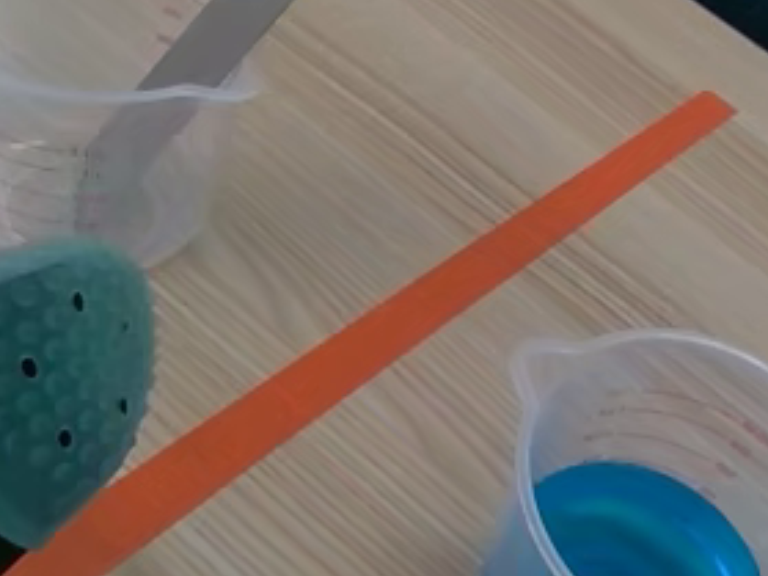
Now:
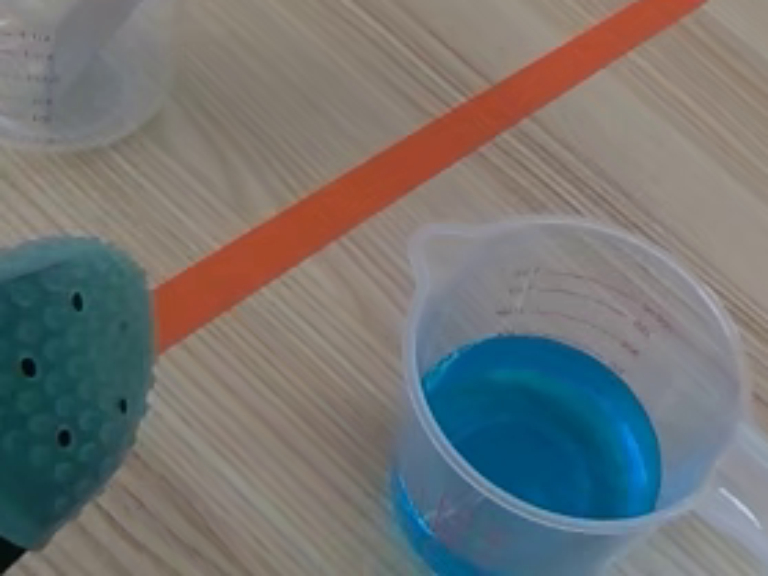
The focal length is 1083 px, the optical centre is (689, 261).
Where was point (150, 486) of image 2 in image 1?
out of view
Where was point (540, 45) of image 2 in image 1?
[579, 160]
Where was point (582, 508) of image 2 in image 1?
out of view
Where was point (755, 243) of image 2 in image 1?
out of view
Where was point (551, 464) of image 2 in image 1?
out of view
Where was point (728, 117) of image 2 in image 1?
out of view
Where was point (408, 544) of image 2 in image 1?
out of view
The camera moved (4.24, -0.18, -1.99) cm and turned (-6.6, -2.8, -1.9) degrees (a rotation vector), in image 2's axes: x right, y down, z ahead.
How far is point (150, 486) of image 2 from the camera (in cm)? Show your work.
Same point in image 1: out of view, so can't triangulate
Depth ≈ 30.5 cm
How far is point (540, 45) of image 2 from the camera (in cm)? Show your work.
Same point in image 1: (579, 160)
Lens distortion: small
Without the rotation = (579, 160) rotated by (6.6, 2.8, 1.9) degrees = (636, 30)
Disparity in x = 636 − 540 = 96 px
Pixels from centre = 636 − 689 = -53 px
Depth = (focal length × move right − pixels from centre × move ahead) ÷ disparity = (1083 × 4.24 − (-53) × (-1.99)) ÷ 96 = (4591.92 − 105.47) ÷ 96 = 4486.45 ÷ 96 = 46.7 cm
